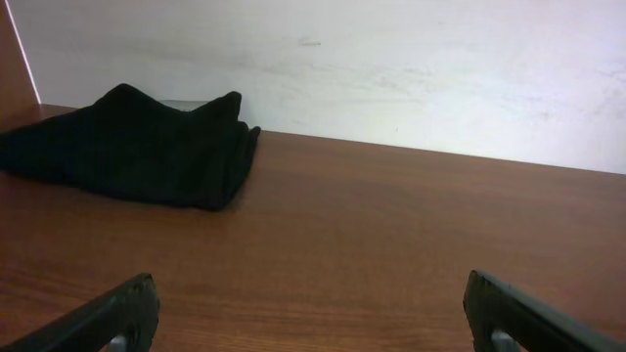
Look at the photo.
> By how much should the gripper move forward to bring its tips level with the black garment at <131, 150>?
about 34.9 cm
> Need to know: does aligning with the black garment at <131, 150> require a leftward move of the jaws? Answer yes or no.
yes
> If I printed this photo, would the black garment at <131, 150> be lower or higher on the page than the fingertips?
higher
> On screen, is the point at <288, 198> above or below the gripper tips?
above
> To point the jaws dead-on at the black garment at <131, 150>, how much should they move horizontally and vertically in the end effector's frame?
26.0 cm to the left; 9.1 cm down
